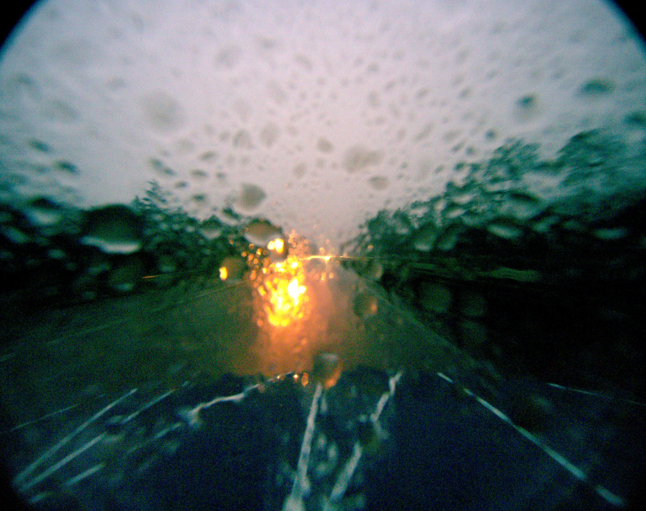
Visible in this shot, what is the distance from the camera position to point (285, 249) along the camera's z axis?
1947cm

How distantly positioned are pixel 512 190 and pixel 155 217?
86526 millimetres

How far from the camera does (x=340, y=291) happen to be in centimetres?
1041

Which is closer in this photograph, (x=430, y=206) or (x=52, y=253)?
(x=52, y=253)

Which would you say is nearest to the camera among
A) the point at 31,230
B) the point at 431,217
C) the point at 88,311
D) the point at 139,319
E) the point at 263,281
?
the point at 139,319

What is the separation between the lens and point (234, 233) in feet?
172

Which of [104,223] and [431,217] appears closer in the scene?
[104,223]

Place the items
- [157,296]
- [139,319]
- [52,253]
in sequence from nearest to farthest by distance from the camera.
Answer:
[139,319] < [157,296] < [52,253]

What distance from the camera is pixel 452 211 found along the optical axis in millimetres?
56542

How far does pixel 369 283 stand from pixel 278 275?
9398 millimetres

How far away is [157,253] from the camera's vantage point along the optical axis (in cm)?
2683

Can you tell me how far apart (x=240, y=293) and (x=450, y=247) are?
53780 millimetres

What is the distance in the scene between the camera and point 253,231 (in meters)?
52.5

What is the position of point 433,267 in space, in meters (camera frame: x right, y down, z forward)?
(4.08, 0.35, 8.50)

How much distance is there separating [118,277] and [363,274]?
2574 centimetres

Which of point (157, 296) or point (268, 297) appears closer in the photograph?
point (268, 297)

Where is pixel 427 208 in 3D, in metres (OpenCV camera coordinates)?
(30.12, -14.29, 65.97)

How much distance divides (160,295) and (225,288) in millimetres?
3036

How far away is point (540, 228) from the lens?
36.7 m

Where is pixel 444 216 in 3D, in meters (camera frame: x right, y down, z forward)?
(30.67, -10.68, 57.94)

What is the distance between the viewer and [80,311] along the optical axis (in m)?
8.02

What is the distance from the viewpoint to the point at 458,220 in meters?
57.5

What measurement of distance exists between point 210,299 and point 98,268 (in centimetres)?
2044
